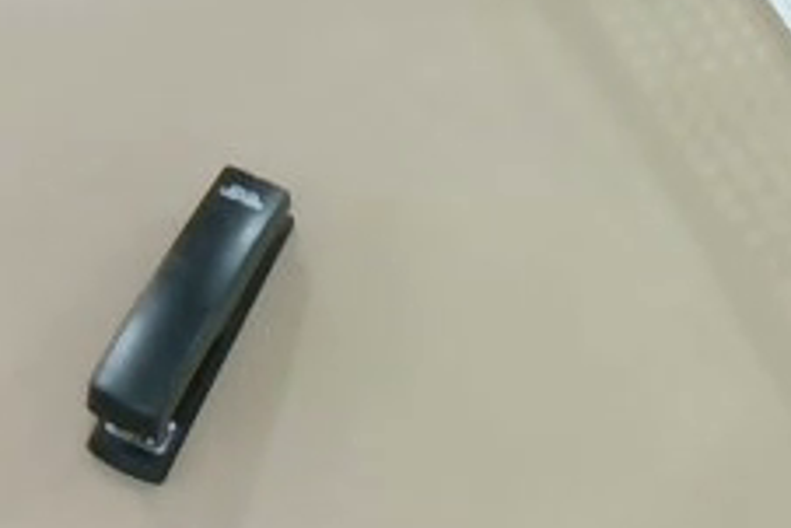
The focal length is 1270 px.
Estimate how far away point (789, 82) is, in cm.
57.8
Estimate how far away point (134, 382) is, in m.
0.42
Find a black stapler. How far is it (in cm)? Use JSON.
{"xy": [155, 379], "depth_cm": 41.9}
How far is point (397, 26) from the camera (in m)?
0.56
